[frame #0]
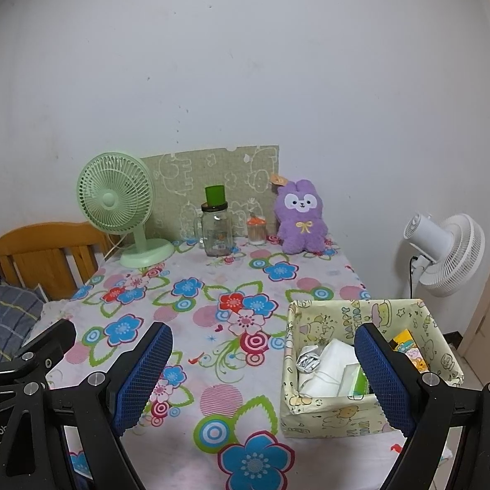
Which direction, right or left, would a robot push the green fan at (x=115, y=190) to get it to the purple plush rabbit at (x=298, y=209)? Right
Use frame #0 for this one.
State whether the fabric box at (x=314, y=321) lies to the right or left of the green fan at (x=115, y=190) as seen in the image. Right
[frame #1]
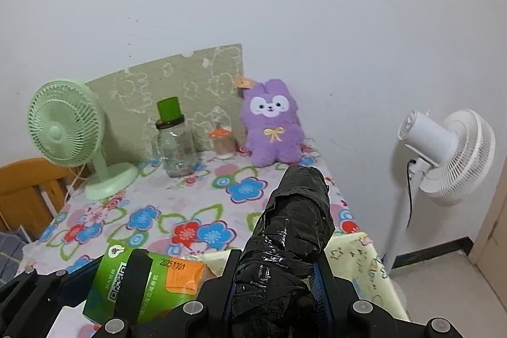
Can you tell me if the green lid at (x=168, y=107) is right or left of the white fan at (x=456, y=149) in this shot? Left
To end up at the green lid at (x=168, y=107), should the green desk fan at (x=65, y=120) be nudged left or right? Right
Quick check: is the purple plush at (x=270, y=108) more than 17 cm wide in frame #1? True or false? False
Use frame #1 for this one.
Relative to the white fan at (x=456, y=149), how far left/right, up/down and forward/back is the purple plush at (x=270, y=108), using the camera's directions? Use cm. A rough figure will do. 48 cm left / 8 cm up / 3 cm forward
